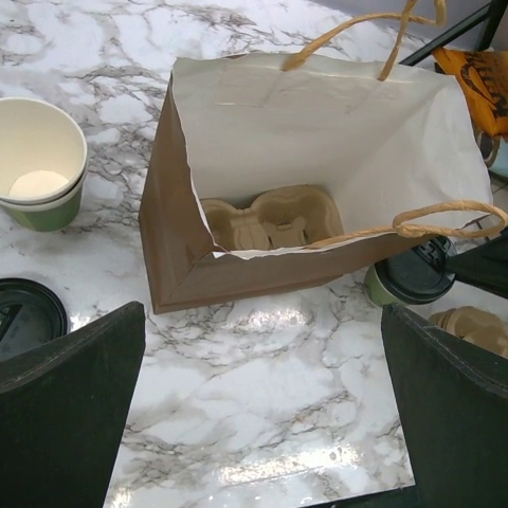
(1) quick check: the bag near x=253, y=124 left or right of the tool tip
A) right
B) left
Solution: B) left
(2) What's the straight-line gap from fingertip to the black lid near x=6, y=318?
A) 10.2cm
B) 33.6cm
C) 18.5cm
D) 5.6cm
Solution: B) 33.6cm
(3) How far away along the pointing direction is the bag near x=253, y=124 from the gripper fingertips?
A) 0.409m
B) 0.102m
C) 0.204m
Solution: C) 0.204m
